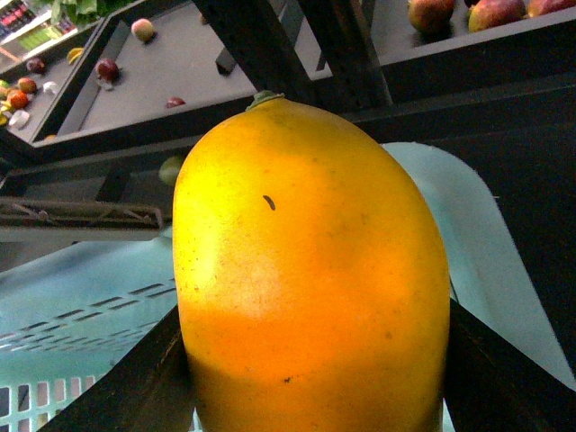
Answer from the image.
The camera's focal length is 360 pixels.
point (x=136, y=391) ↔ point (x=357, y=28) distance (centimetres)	55.7
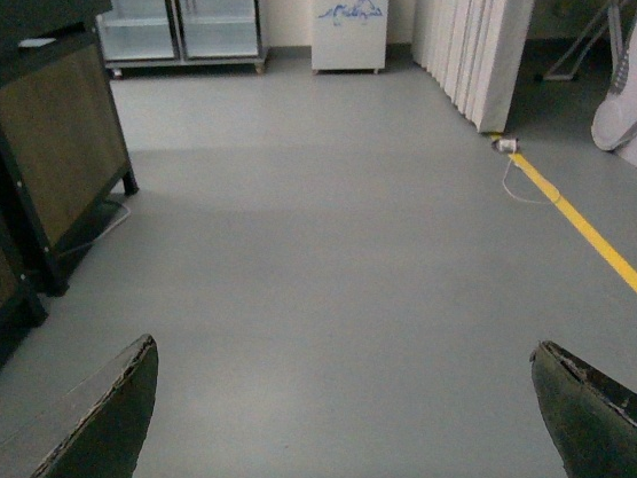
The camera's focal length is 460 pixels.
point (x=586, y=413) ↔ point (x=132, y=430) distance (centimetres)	8.4
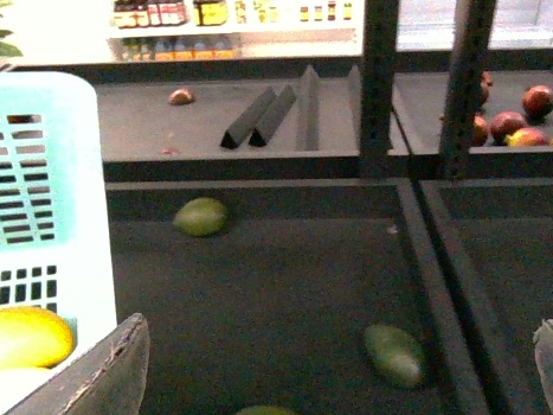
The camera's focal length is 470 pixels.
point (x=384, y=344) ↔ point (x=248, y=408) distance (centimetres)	18.3
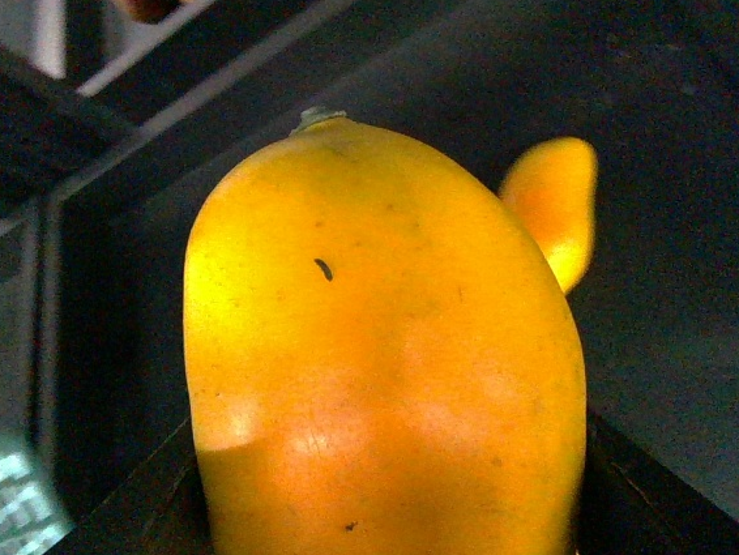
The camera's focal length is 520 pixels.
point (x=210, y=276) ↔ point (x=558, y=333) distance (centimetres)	5.1
